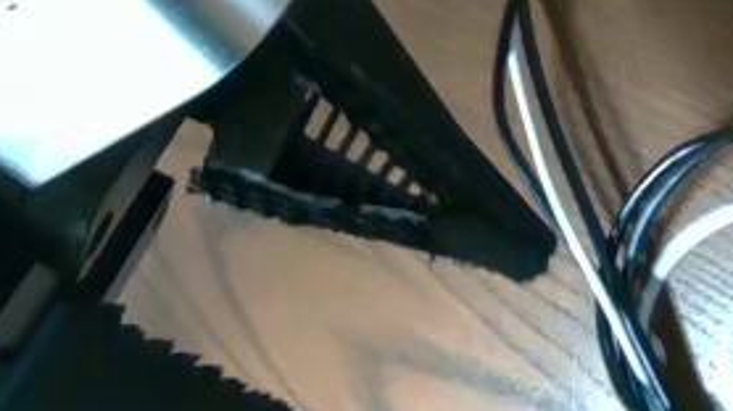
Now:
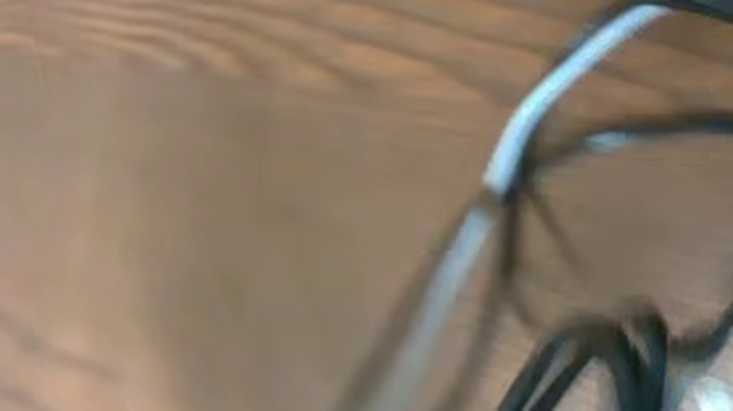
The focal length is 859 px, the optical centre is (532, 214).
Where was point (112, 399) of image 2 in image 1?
hidden
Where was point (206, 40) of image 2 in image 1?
out of view
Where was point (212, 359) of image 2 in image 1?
hidden
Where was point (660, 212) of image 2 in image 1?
out of view
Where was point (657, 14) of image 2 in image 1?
out of view
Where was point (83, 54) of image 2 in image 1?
out of view
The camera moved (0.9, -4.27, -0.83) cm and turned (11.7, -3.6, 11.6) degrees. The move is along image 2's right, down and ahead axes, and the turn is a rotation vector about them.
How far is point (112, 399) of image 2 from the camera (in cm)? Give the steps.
In image 1: hidden, so can't triangulate
Depth by eye ≈ 49.7 cm
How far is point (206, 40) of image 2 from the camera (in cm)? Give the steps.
In image 1: out of view, so can't triangulate
Depth by eye ≈ 45.4 cm
